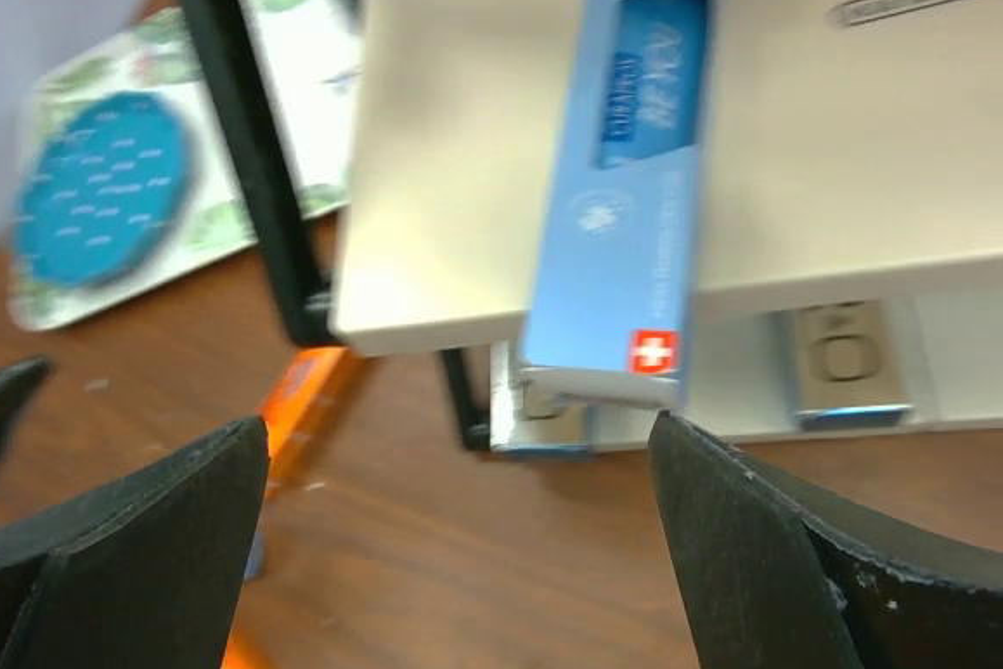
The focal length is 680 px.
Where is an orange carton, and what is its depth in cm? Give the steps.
Position in the image: (293, 411)
Endpoints: (269, 396), (317, 426)
Size in pixels = sqrt((317 - 269)^2 + (426 - 396)^2) = 57 px
Real size: about 4.0 cm
Depth = focal length * real size / size in pixels = 680 * 4.0 / 57 = 47.7 cm
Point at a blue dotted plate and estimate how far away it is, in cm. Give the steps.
Position in the image: (104, 194)
Endpoints: (57, 284), (153, 98)
Size in pixels = sqrt((153 - 57)^2 + (284 - 98)^2) = 209 px
Real size: about 18.9 cm
Depth = focal length * real size / size in pixels = 680 * 18.9 / 209 = 61.5 cm
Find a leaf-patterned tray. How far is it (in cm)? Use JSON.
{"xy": [307, 38], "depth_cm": 60.9}
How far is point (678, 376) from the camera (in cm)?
15.9
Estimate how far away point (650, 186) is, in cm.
18.0
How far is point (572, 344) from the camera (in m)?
0.170
